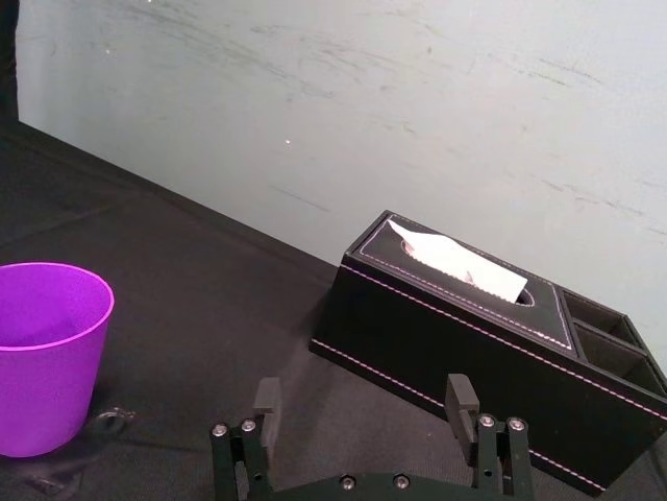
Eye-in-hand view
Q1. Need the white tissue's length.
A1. 10.7 cm

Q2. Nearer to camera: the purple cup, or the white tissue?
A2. The purple cup

